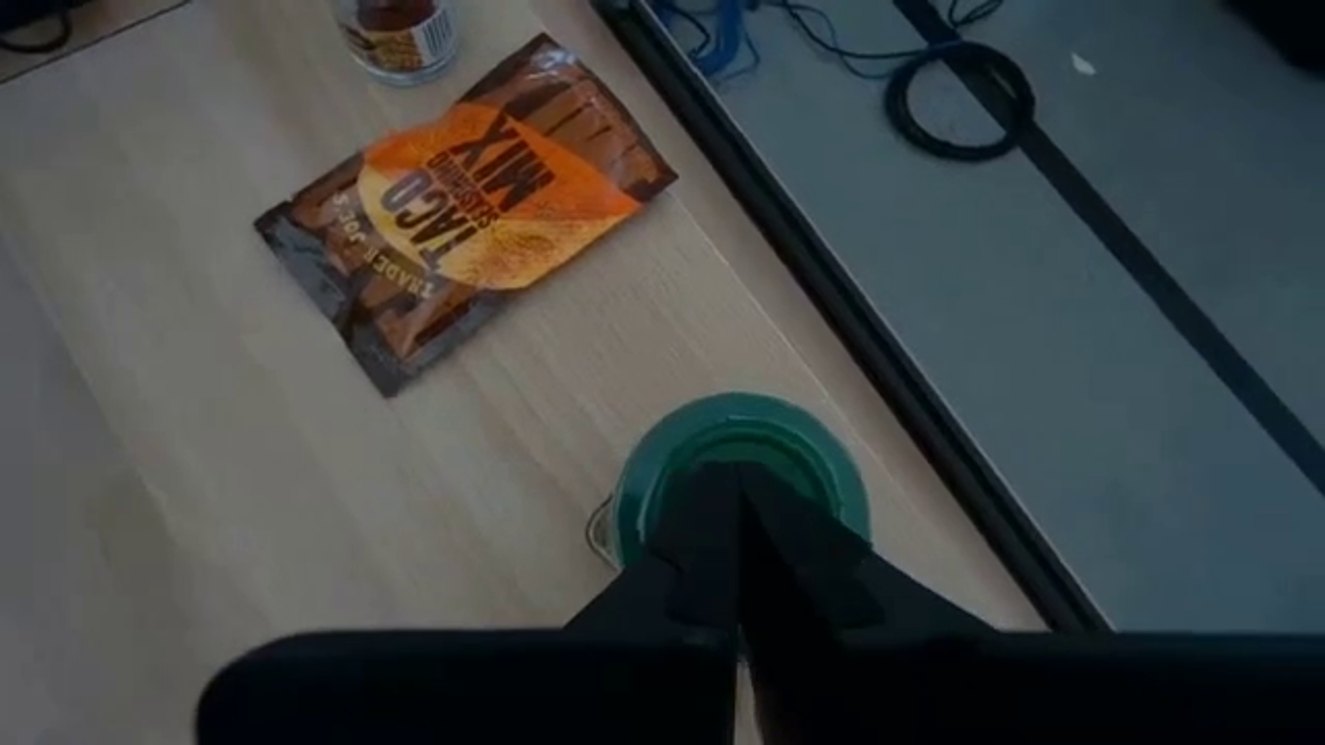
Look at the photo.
- Seen from the camera, in which direction would pushing the green lid sideways first bring it nearer to the orange-brown packet at (470, 203): left or right?
= left
- If the orange-brown packet at (470, 203) slid into the green lid, which way would the green lid get knocked from the camera's view, right or left?
= right
- Starting a slow upward pan at the bottom of the picture, which would a viewer see before the other: the green lid or the orange-brown packet at (470, 203)?
= the green lid
